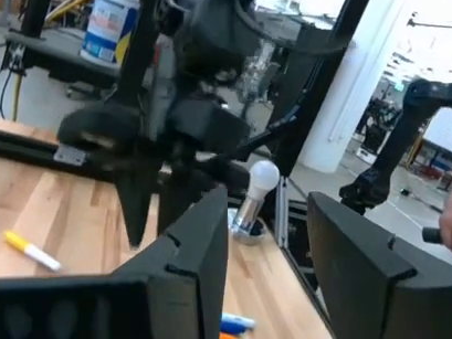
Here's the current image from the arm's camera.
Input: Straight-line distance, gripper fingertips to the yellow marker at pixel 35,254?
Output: 0.430 m
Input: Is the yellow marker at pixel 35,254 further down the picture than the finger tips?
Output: yes
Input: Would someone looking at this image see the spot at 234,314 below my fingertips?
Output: yes
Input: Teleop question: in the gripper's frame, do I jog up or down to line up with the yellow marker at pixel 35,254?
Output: down
